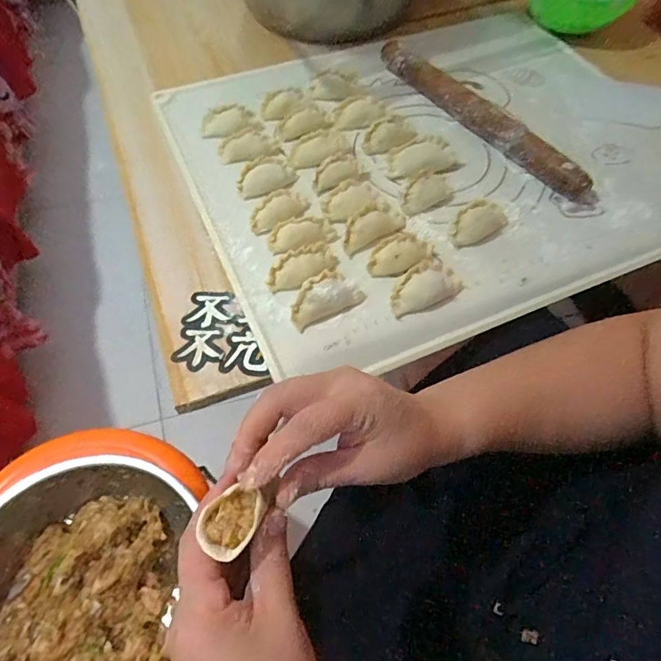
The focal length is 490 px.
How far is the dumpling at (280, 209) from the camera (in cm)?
43.1
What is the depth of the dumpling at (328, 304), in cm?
38.0
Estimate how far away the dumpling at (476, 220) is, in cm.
42.7
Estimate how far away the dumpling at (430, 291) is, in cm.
38.9
